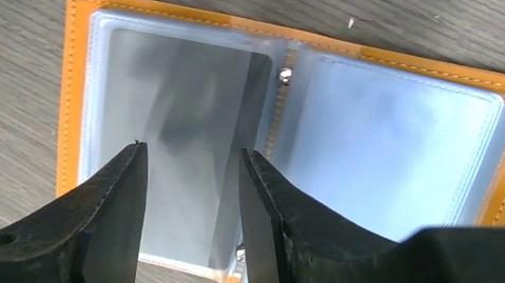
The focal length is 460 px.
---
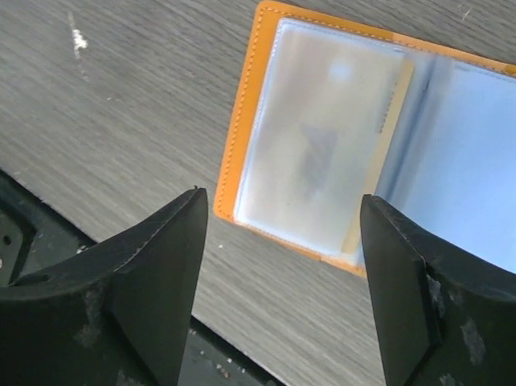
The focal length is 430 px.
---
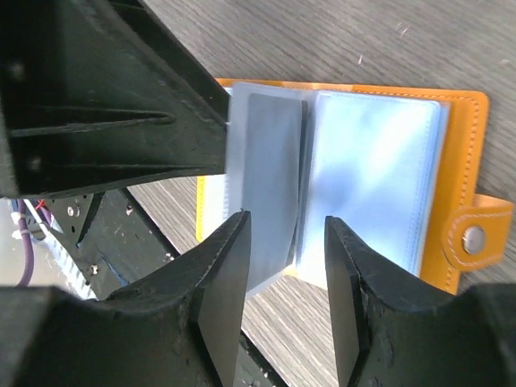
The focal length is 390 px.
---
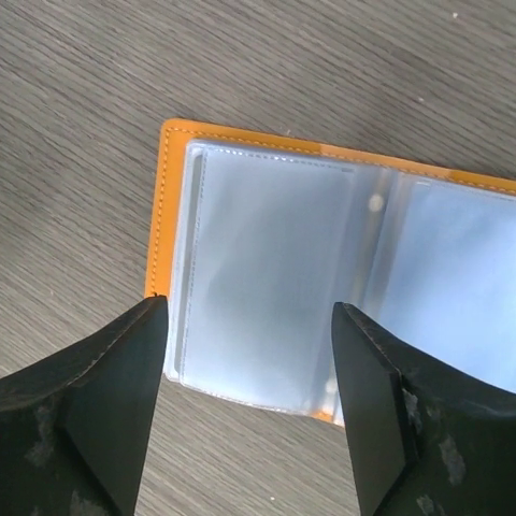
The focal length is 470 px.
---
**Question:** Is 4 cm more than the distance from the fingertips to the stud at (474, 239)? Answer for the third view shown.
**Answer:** no

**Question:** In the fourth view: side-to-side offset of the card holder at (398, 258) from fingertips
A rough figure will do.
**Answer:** 5 cm to the right

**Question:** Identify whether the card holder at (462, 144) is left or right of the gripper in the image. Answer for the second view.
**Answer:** right

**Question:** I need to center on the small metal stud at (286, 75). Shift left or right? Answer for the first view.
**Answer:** right

